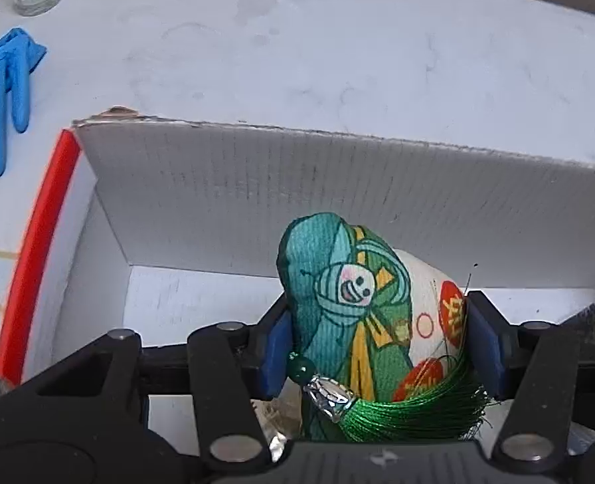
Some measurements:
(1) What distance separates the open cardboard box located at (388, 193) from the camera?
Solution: approximately 19.4 centimeters
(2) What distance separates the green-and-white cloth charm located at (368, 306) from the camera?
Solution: approximately 12.5 centimeters
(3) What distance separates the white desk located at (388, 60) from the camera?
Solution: approximately 35.0 centimeters
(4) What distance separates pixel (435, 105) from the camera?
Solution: approximately 33.2 centimeters
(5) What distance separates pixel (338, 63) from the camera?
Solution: approximately 34.3 centimeters
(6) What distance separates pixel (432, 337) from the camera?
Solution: approximately 12.6 centimeters
